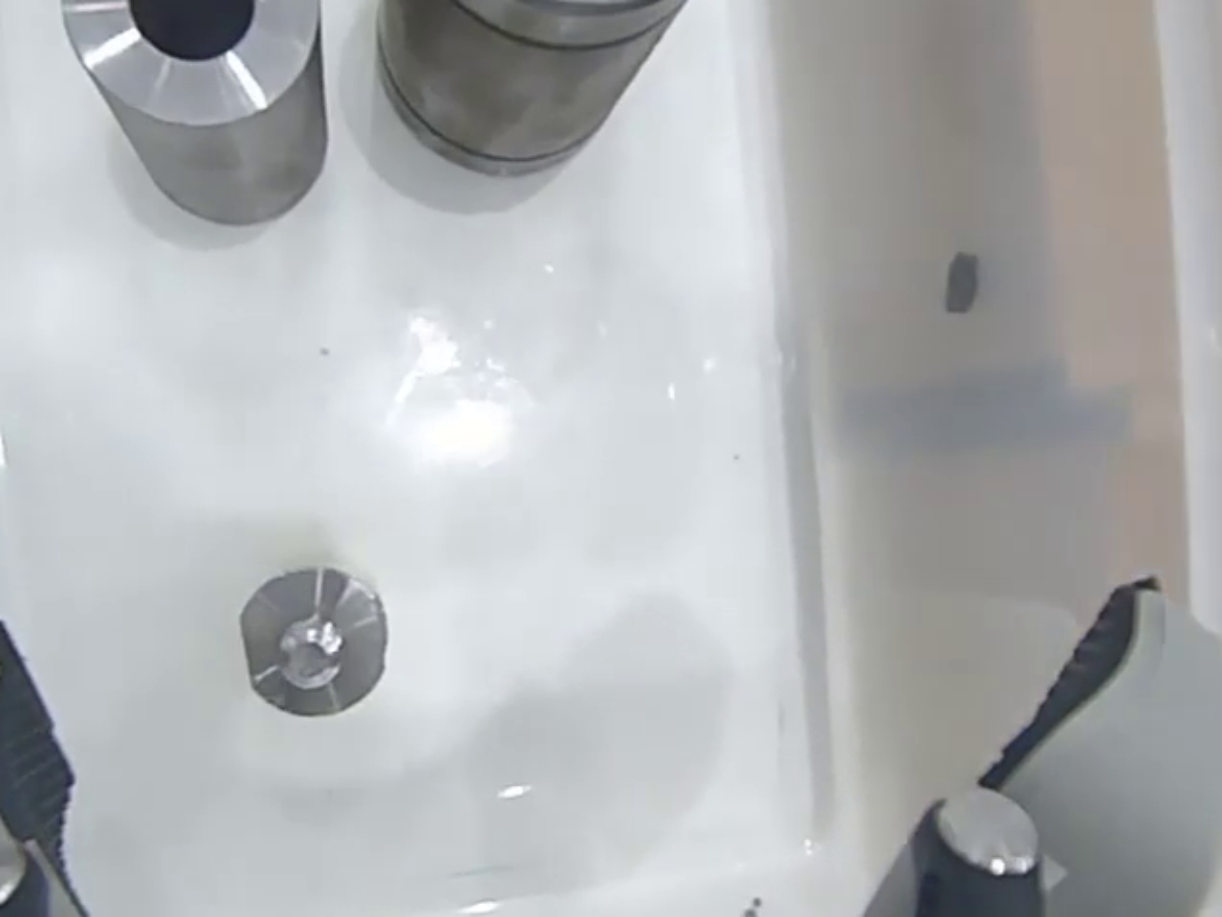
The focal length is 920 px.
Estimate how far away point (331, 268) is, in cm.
19.0
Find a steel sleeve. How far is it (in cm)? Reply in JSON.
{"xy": [202, 54], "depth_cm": 13.9}
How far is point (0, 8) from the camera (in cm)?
17.6
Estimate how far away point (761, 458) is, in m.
0.21
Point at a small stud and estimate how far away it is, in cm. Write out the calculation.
Location: (314, 643)
Endpoints: (314, 570), (314, 718)
Size in the image = 718 - 570 = 148 px
Actual size: about 2.5 cm
Depth = focal length * actual size / size in the image = 920 * 2.5 / 148 = 15.5 cm
